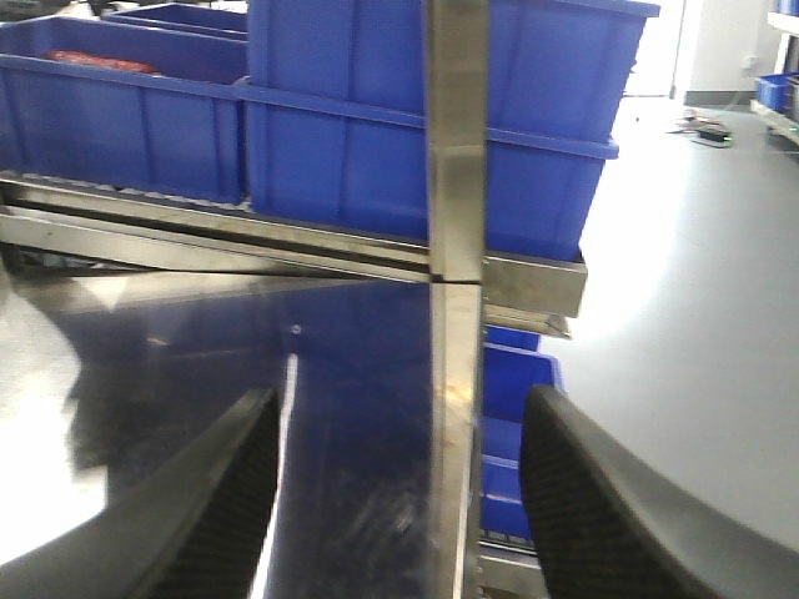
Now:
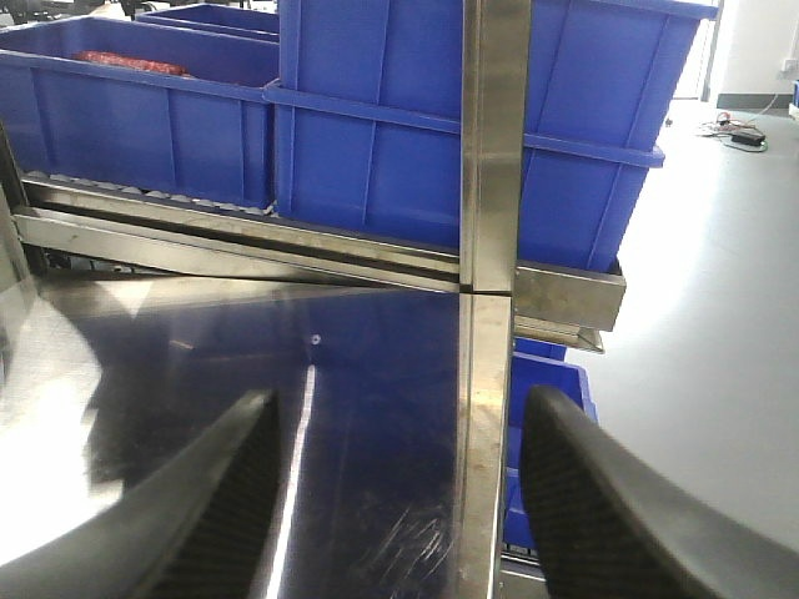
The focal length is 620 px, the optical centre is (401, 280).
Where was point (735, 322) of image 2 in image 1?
[701, 311]
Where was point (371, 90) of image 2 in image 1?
[339, 87]
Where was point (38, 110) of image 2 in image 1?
[9, 109]
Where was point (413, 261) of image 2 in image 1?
[385, 253]
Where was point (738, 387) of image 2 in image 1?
[704, 373]
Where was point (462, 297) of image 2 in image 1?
[433, 286]
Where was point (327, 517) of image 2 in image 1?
[304, 493]
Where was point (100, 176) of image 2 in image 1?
[73, 174]
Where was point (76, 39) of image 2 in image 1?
[45, 38]
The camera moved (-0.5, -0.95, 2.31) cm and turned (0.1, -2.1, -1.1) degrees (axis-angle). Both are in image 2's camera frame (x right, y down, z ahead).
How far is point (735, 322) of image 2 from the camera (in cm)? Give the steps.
Same point in image 1: (701, 311)
Lens distortion: small
With the camera's turn undone = (701, 311) rotated by (-0.1, 2.1, 1.1) degrees = (729, 319)
Disparity in x = 729 − 735 = -6 px, too small to triangulate
Depth ≈ 214.8 cm
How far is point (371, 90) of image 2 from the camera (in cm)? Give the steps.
Same point in image 1: (339, 87)
Lens distortion: small
With the camera's turn undone = (339, 87) rotated by (-0.1, 2.1, 1.1) degrees = (366, 88)
Disparity in x = 366 − 371 = -5 px, too small to triangulate
Depth ≈ 72.9 cm
